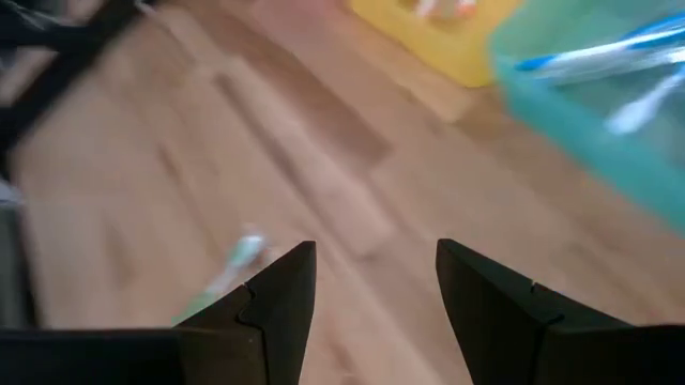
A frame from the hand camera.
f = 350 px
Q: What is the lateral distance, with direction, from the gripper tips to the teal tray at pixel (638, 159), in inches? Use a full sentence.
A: The side-to-side move that centers the gripper on the teal tray at pixel (638, 159) is 5.2 in right.
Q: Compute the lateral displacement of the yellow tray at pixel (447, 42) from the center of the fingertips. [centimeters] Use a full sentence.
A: The arm's lateral step to align the jaws with the yellow tray at pixel (447, 42) is 6.9 cm right.
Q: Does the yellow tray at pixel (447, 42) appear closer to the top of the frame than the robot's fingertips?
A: Yes.
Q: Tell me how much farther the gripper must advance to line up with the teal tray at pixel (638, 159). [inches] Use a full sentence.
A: Along the gripper's pointing direction, the teal tray at pixel (638, 159) lies ahead of the fingertips by 2.7 in.
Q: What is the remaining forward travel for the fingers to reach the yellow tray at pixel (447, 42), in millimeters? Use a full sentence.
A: The approach-axis offset between the TCP and the yellow tray at pixel (447, 42) is 211 mm.
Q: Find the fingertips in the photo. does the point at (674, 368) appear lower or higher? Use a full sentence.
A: The point at (674, 368) is lower in the photo.
